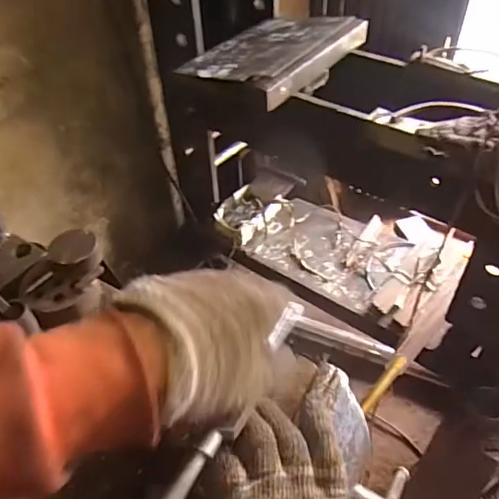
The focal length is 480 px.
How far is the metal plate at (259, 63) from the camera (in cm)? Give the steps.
Edges: (197, 96), (357, 17)
Physical size ~ 40.8 cm
Apparent size = sqrt((357 - 197)**2 + (96 - 17)**2) = 178 px
Depth = focal length * physical size / apparent size = 480 * 40.8 / 178 = 110.0 cm
